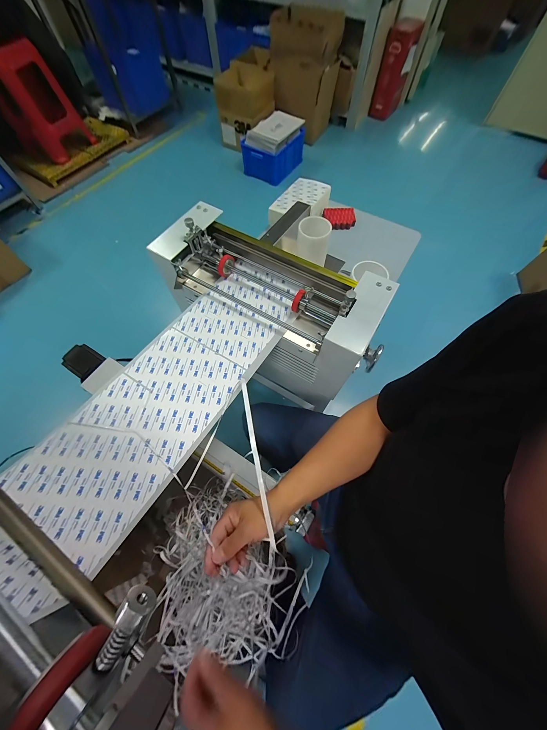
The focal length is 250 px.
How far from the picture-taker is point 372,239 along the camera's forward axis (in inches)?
38.36

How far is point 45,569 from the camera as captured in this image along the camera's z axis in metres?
0.30

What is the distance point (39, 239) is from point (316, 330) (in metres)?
2.18

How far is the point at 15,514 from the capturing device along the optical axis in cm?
33.0

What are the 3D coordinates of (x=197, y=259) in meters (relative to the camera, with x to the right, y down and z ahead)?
(-0.188, -0.260, 0.627)

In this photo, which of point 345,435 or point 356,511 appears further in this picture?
point 345,435

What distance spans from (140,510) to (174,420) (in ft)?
0.43

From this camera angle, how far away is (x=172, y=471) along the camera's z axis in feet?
1.25

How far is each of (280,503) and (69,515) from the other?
0.960 feet

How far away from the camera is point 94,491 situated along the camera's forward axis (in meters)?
0.36

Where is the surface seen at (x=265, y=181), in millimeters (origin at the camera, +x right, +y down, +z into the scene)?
(-64, -1388, 1921)

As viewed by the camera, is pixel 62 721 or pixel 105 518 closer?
pixel 62 721

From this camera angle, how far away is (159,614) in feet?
1.57

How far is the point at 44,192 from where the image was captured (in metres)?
1.82

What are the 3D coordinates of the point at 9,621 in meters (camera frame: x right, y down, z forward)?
(-0.209, 0.203, 0.201)

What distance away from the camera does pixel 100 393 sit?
1.460ft

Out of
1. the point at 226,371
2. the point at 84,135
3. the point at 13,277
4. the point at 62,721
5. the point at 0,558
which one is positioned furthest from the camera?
the point at 84,135

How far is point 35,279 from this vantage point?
64.65 inches

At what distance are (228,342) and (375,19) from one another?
230.5 cm

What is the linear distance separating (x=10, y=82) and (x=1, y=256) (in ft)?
3.69

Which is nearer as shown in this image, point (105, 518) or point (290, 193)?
point (105, 518)

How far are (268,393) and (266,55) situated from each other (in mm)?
2400

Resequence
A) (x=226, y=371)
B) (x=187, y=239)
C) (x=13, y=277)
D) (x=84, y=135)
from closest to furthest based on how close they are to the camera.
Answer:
(x=226, y=371) < (x=187, y=239) < (x=13, y=277) < (x=84, y=135)
